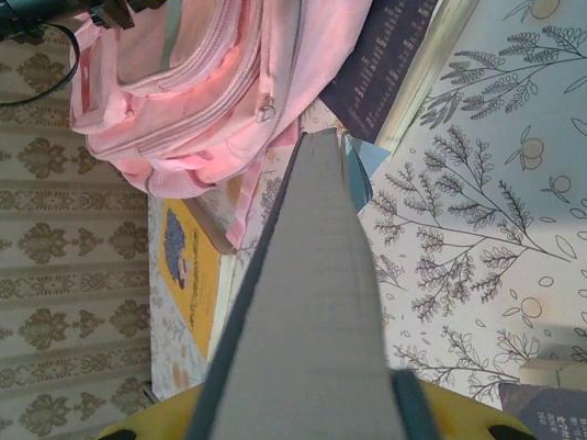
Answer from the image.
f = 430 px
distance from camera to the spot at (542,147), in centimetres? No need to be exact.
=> about 18cm
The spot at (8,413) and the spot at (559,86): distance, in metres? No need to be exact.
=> about 0.84m
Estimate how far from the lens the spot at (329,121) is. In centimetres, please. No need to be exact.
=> about 30cm
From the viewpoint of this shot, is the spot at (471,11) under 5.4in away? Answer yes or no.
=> no
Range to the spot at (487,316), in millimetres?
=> about 202mm
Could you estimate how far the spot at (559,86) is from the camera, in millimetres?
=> about 172mm
